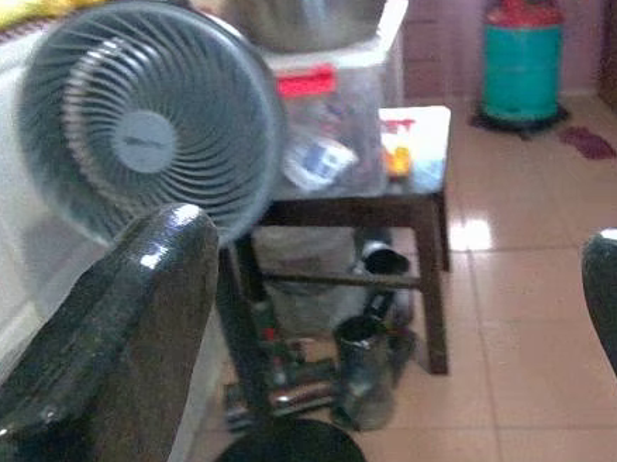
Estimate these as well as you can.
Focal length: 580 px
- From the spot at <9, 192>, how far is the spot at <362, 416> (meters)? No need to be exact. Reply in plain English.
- The distance is about 0.68 m.
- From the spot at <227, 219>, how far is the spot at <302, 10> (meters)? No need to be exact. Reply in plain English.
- The distance is about 0.40 m.
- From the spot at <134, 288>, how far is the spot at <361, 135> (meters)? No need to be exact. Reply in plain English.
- The distance is about 0.82 m.
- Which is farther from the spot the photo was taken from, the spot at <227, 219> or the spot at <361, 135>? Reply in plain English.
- Farther: the spot at <361, 135>
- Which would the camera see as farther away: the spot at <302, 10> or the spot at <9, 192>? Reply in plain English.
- I think the spot at <302, 10>.
